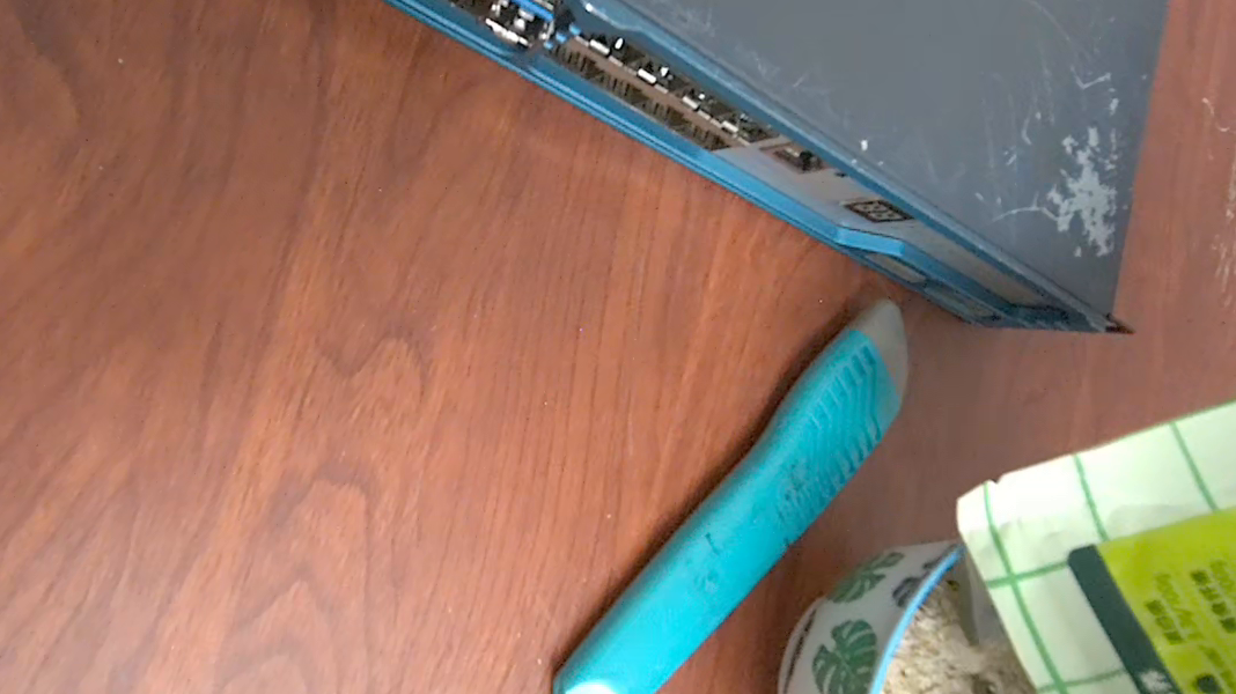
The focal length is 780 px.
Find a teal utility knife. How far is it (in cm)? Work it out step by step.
Position in the image: (735, 528)
Opposite edges: (703, 500), (776, 560)
Apparent size = √((776 - 703)² + (560 - 500)²) = 94 px
Physical size ≈ 2.8 cm
Depth = focal length · physical size / apparent size = 780 · 2.8 / 94 = 23.2 cm
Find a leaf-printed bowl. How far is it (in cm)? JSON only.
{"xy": [824, 673], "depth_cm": 21.0}
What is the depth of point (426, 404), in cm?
18.7
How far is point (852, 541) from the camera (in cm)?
26.1
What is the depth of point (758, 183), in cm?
22.3
